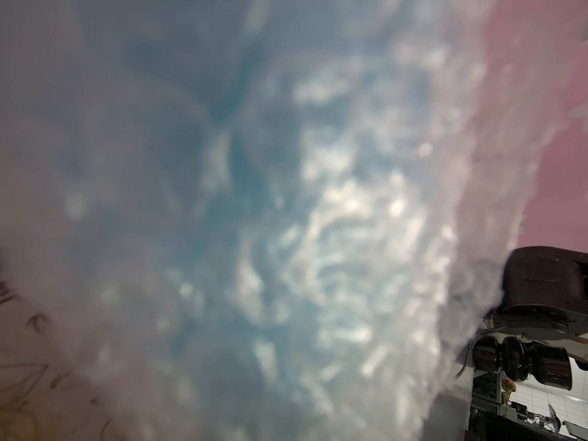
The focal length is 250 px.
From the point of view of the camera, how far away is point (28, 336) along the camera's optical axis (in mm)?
61

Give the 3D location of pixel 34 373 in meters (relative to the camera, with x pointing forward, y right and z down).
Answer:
(0.061, -0.067, 0.037)

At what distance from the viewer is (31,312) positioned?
6.2 centimetres

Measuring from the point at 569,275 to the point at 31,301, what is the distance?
0.41 meters

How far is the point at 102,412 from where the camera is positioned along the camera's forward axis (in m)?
0.07

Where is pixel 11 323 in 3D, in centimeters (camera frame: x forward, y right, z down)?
(5.9, -7.1, 2.4)

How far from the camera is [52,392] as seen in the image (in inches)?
2.48

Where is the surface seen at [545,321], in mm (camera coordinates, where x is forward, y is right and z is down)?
(264, 264, 99)

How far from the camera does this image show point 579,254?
0.27m

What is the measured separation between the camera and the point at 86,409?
6.9 centimetres

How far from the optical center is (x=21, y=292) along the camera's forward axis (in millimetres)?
61

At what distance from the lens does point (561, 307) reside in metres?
0.25

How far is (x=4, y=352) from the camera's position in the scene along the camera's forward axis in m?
0.06
